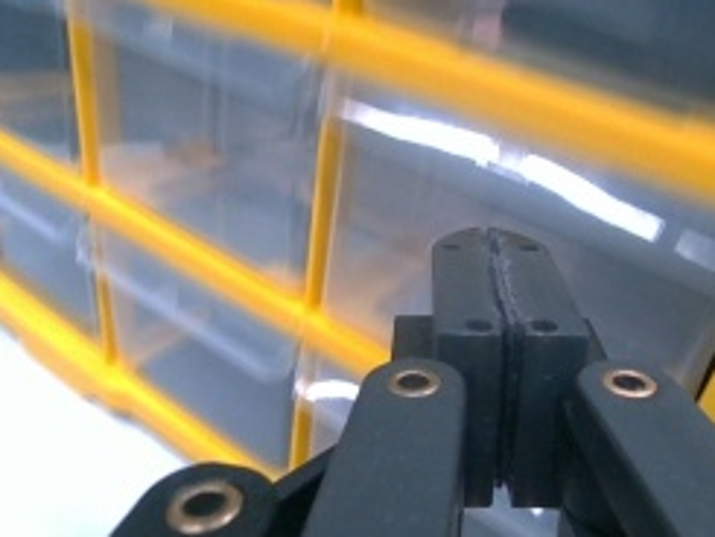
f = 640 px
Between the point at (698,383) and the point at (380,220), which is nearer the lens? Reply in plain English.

It's the point at (698,383).

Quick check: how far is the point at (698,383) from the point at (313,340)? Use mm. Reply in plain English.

~122mm

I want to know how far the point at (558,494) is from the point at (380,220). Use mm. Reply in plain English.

approx 120mm

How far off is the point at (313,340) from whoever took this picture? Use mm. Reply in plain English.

219mm, roughly.

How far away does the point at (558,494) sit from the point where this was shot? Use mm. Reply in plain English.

Estimated at 79mm.

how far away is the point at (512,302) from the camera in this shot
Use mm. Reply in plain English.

About 89mm from the camera.

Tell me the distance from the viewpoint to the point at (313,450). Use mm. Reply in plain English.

Maybe 246mm.

